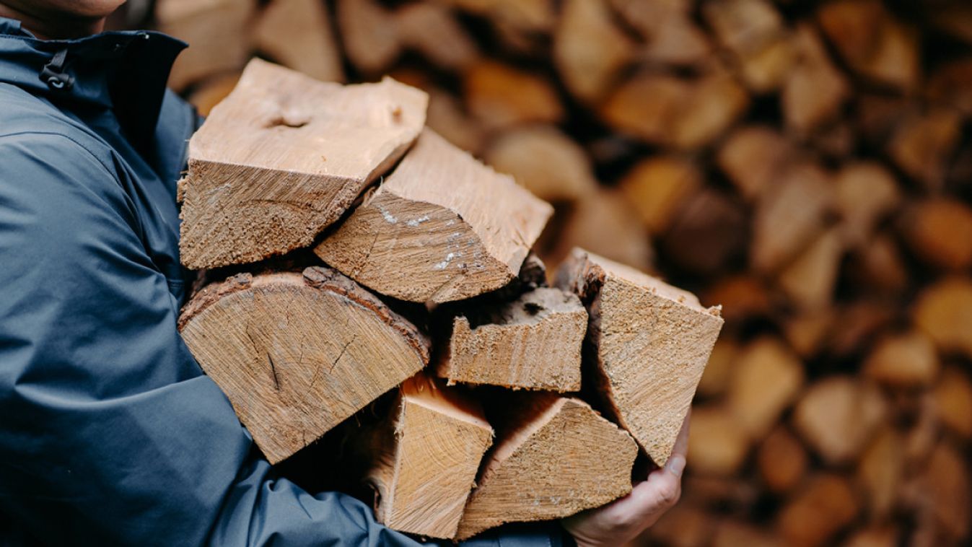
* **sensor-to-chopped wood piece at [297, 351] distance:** 555 mm.
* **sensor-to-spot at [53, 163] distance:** 506 mm.
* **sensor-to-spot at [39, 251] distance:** 488 mm.
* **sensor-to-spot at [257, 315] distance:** 551 mm.
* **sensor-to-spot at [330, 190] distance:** 538 mm.
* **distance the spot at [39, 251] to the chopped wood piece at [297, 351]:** 146 mm.
